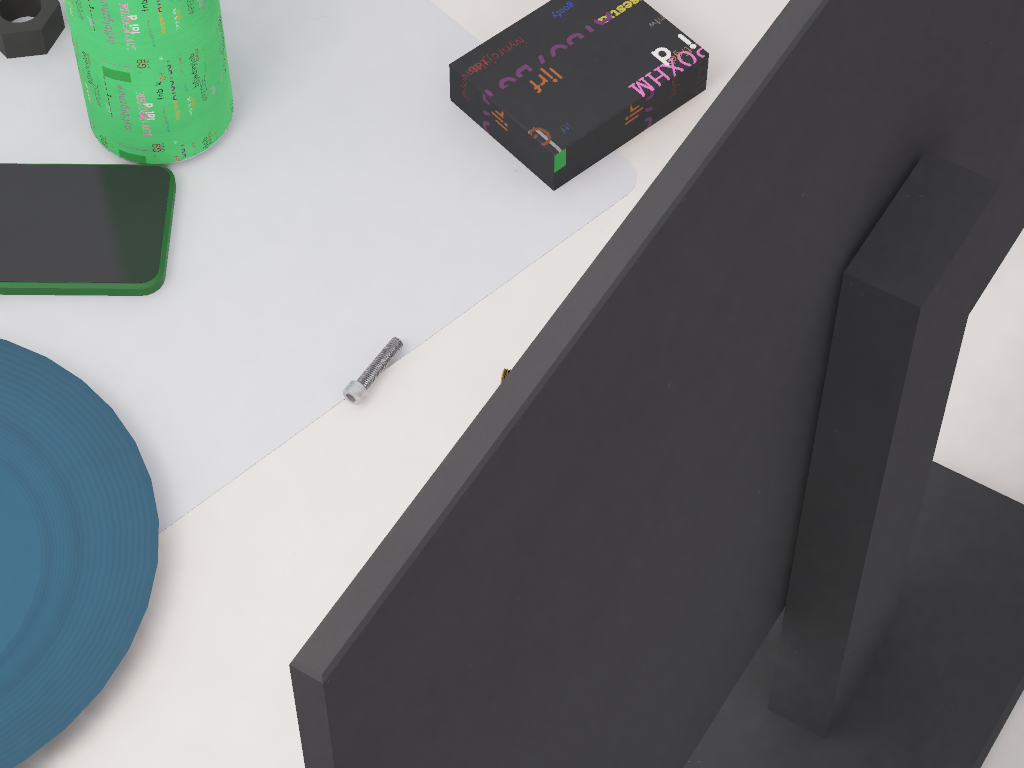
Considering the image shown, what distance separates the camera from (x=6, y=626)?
0.965 meters

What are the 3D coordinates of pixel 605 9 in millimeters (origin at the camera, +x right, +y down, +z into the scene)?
(43, -172, 1129)

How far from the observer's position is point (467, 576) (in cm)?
52.7

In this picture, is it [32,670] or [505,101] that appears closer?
[32,670]

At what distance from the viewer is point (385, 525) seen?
3.273 feet

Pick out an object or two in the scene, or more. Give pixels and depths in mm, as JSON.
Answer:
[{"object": "bolt", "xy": [371, 372], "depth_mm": 1033}, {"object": "nut", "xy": [29, 31], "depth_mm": 1135}]

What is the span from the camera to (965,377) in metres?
1.040

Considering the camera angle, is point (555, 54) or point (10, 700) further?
point (555, 54)

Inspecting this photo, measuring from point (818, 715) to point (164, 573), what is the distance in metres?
0.267

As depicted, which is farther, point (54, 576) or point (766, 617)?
point (54, 576)

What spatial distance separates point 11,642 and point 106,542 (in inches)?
2.13

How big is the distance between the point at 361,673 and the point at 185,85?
0.617 metres

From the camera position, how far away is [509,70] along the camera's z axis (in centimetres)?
110.7

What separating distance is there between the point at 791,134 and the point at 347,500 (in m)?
0.438

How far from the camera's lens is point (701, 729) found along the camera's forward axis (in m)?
0.844

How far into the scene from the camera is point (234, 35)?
1.155m

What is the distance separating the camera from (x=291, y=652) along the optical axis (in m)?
0.963

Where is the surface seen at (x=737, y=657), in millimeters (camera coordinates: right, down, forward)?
(78, 94, 845)
